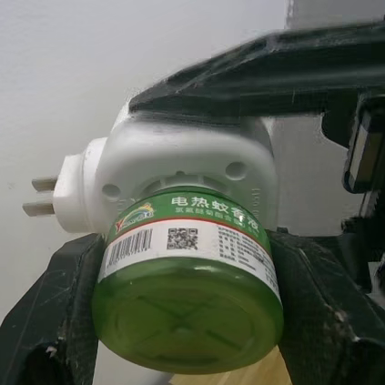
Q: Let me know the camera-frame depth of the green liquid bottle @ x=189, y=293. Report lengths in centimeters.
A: 6.8 cm
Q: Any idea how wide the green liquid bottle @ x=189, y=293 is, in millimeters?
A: 37 mm
